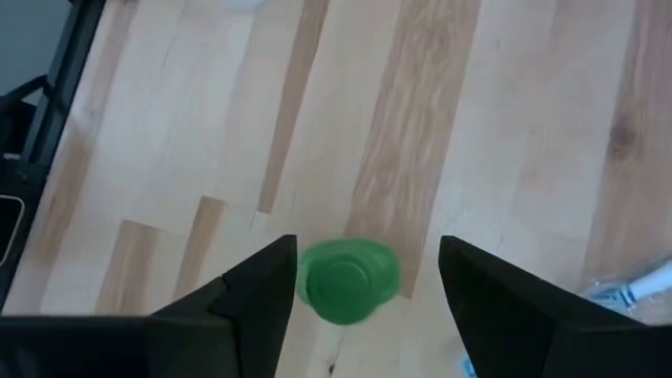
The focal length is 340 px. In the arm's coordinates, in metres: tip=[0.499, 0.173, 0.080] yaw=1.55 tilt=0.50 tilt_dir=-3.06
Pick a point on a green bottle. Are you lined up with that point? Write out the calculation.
Green bottle: pixel (349, 267)
Spot straight below the gripper: (368, 248)
Gap right in the image ≈ -0.006 m
Gap up in the image ≈ -0.004 m
Image right, in the arm's axes = (cos(yaw), sin(yaw)) = (cos(1.55), sin(1.55)) = (0.021, 1.000)
Image up, in the arm's axes = (-sin(yaw), cos(yaw)) = (-1.000, 0.021)
Move = gap right × image right + gap up × image up = -0.006 × (0.021, 1.000) + (-0.004) × (-1.000, 0.021) = (0.004, -0.006) m
New position = tip + move = (0.499, 0.173) + (0.004, -0.006) = (0.503, 0.167) m
Length of the move = √(0.004² + (-0.006)²) = 0.007 m
Lined up (within 0.02 m)? 0.007 < 0.02, so yes
